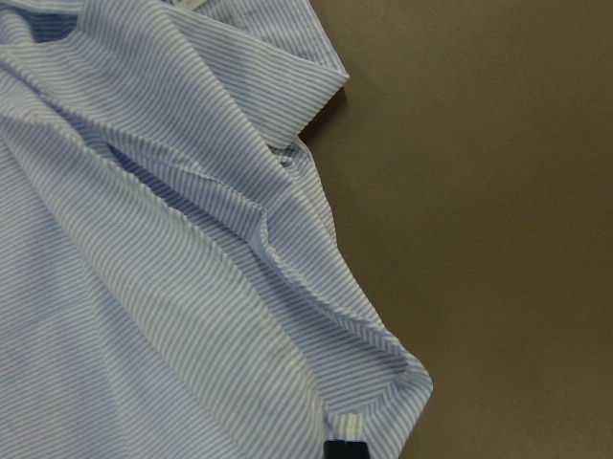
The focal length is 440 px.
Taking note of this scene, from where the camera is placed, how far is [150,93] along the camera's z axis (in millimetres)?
208

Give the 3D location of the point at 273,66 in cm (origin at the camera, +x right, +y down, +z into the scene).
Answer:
(-1.6, -7.7, 21.1)

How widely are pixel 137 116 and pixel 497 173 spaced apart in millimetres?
175

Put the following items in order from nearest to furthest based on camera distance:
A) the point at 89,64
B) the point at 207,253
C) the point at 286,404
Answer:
the point at 286,404 < the point at 207,253 < the point at 89,64

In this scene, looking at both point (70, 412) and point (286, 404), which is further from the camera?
point (70, 412)

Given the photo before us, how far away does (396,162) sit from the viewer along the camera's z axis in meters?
0.219

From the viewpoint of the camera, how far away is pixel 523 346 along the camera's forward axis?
21.5cm

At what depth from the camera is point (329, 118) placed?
0.221 meters

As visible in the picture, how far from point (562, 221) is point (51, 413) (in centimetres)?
27.0

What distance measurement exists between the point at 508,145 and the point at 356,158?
0.238ft

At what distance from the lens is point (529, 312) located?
21.4 cm

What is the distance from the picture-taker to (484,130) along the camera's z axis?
0.703 ft

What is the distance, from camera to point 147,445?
0.693 feet

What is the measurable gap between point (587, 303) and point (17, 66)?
0.295 meters

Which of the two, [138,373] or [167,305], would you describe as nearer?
[167,305]

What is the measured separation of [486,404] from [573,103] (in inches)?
5.97

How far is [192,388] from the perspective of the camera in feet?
0.577

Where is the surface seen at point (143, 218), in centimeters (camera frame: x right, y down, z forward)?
(-7.3, -0.4, 19.5)

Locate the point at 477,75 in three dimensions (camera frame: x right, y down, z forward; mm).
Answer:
(82, -74, 214)

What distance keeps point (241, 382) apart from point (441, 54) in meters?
0.176

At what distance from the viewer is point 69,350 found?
0.740 feet

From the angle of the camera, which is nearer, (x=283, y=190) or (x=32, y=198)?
(x=283, y=190)

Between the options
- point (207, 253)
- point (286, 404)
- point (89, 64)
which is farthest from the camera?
point (89, 64)
